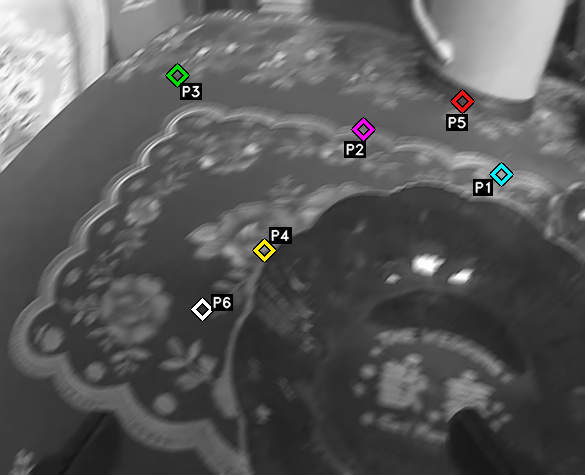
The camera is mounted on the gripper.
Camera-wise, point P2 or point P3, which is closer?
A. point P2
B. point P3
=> A
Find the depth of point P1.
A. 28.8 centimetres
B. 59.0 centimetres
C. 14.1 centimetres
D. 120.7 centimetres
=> A
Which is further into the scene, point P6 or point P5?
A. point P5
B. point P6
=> A
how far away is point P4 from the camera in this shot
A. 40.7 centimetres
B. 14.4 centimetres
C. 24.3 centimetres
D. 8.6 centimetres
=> C
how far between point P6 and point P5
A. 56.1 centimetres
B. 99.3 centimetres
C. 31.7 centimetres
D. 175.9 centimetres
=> C
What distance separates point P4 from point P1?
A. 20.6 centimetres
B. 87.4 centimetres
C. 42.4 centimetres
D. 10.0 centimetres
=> A
